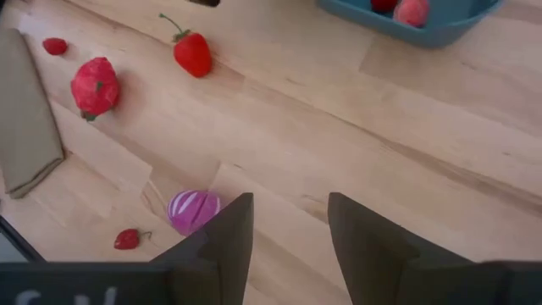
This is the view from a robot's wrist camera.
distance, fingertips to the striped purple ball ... 16.5 cm
